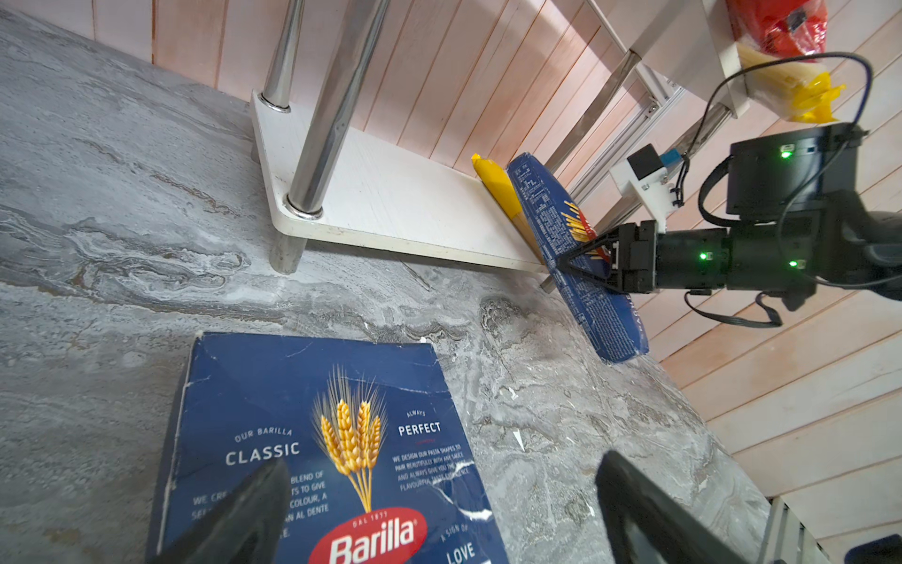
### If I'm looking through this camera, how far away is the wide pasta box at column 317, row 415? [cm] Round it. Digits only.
15

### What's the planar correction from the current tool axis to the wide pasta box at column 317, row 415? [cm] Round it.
left: 6, down: 3

